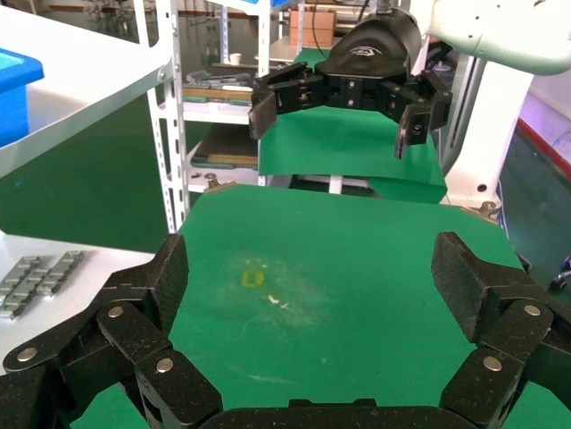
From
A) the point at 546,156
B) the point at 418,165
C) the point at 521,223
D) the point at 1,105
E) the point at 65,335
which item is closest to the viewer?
the point at 65,335

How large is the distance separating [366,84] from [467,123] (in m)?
1.48

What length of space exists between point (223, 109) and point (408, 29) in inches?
46.82

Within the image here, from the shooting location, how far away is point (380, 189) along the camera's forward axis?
1.34 m

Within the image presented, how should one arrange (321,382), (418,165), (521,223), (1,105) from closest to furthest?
(1,105) < (321,382) < (418,165) < (521,223)

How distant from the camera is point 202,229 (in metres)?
0.66

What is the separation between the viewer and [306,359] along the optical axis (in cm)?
46.3

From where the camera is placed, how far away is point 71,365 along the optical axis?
0.09 m

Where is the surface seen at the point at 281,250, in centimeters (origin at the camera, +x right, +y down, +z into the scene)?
(-0.7, 5.8, 62.7)

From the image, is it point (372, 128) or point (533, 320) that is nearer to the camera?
point (533, 320)

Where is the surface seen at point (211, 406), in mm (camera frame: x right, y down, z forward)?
(-15, 38, 76)

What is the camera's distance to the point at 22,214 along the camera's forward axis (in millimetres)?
1866

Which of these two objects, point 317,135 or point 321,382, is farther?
point 317,135

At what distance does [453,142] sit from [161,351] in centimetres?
179.9

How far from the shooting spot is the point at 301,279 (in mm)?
576

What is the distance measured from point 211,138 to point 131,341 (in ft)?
5.85

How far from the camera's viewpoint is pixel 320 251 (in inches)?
24.79

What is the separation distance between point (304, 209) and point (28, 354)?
2.114 feet

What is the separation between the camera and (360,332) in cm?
50.3

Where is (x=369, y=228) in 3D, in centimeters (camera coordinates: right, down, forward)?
(14.9, 2.5, 69.0)

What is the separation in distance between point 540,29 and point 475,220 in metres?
0.36

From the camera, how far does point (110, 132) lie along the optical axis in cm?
263.4

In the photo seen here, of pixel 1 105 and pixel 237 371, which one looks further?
pixel 237 371
